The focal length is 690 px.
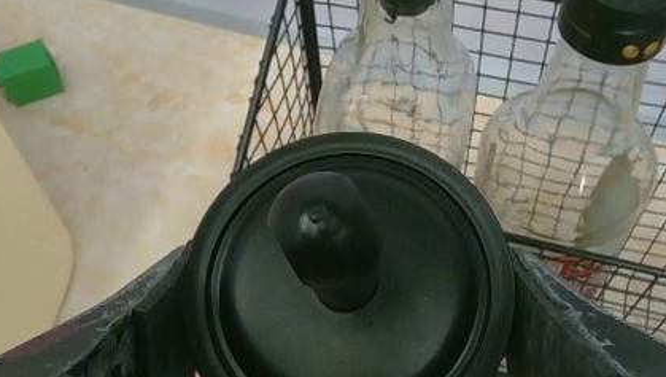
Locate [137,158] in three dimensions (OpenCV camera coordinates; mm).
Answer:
(-145, -23, 522)

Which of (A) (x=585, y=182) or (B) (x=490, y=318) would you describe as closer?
(B) (x=490, y=318)

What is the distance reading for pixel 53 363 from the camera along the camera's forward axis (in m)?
0.086

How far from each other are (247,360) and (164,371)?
0.053ft

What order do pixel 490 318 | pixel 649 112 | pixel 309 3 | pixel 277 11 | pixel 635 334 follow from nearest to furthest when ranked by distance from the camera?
pixel 635 334 → pixel 490 318 → pixel 277 11 → pixel 309 3 → pixel 649 112

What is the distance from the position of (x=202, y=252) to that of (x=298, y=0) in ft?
0.604

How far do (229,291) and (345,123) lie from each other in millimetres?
120

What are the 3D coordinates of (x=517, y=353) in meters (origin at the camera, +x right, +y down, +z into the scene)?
(0.035, 0.031, 0.128)

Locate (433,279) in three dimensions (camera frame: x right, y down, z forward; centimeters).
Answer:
(1.9, 1.7, 12.6)

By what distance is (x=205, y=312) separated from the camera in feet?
0.412

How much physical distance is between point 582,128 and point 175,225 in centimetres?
33.1

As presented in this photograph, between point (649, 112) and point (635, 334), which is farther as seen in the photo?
point (649, 112)

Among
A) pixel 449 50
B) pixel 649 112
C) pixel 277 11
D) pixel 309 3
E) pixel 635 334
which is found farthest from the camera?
pixel 649 112

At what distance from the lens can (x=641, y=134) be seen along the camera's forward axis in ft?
0.760

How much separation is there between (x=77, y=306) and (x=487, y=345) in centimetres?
38.7

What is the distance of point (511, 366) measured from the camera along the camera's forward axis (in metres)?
0.134

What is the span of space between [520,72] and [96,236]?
1.102ft

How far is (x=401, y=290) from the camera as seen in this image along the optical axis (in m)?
0.126

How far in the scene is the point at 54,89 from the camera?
1.838ft

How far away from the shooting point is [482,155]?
25.2 cm

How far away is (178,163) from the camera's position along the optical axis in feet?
1.698

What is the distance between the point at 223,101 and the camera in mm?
550

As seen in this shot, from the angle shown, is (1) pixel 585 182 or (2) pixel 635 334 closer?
(2) pixel 635 334
